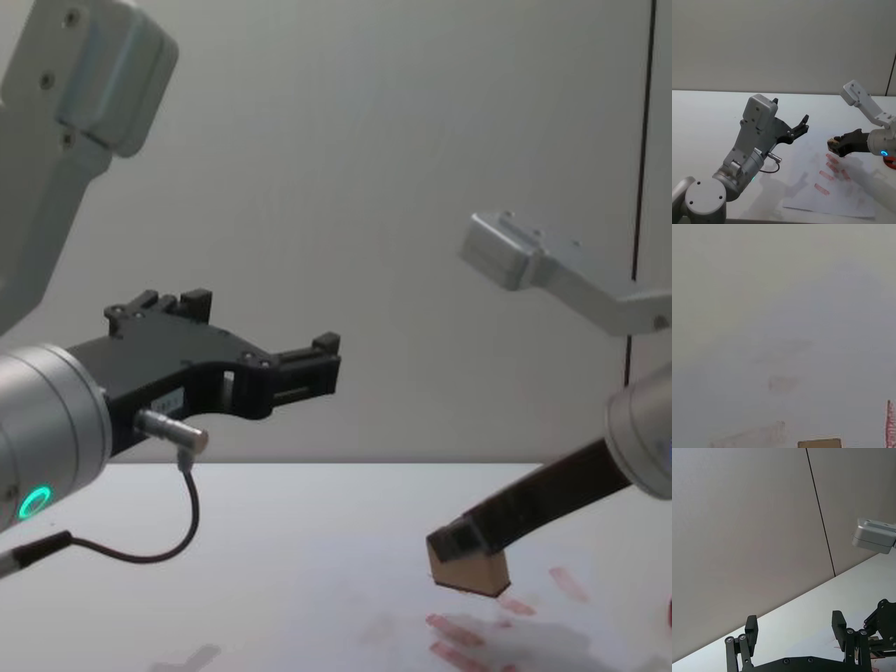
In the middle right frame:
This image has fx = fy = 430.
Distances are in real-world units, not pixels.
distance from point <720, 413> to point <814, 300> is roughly 9 cm
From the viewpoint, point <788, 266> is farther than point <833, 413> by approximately 5 cm.
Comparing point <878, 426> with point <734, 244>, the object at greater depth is point <734, 244>.
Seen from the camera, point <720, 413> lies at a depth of 24 cm.
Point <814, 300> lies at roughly 28 cm from the camera.
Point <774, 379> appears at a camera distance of 25 cm.
